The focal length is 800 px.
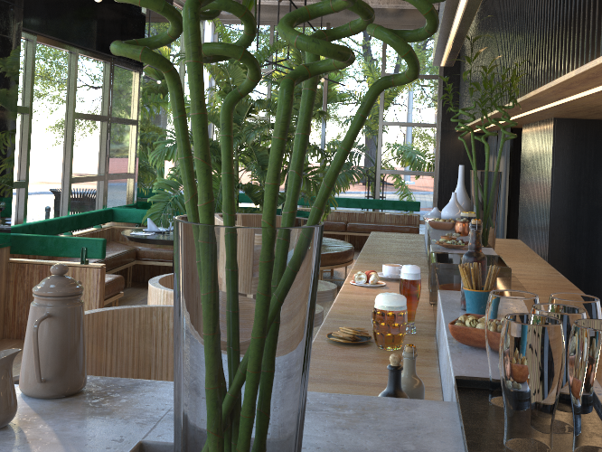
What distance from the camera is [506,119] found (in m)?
4.86

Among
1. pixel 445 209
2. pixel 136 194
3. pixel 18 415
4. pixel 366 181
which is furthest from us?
pixel 366 181

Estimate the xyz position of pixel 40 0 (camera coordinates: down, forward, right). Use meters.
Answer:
(-2.11, 7.48, -2.45)

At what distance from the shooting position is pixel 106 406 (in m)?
1.48

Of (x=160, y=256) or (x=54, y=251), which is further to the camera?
(x=160, y=256)

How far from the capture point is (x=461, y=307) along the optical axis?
2446 mm

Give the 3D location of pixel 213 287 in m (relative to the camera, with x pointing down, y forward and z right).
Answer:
(0.07, 1.02, -0.11)

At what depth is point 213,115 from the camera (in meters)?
9.77

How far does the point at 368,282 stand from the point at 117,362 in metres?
1.39

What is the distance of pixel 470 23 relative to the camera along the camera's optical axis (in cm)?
379

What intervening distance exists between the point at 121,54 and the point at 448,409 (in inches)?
34.5

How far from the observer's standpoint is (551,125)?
6.99m

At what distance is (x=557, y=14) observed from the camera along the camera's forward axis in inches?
158

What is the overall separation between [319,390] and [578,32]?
85.9 inches

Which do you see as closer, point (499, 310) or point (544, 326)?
point (544, 326)

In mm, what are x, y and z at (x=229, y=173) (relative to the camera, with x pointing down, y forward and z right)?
(-78, 1174, -104)

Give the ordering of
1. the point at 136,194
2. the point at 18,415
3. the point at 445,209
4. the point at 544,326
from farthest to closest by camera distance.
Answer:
the point at 136,194, the point at 445,209, the point at 18,415, the point at 544,326

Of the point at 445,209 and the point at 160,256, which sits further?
the point at 160,256

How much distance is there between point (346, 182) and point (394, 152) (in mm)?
955

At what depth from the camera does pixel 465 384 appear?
1.65m

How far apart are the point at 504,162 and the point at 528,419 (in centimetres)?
895

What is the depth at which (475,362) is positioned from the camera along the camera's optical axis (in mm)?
1845

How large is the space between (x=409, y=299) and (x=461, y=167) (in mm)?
2577
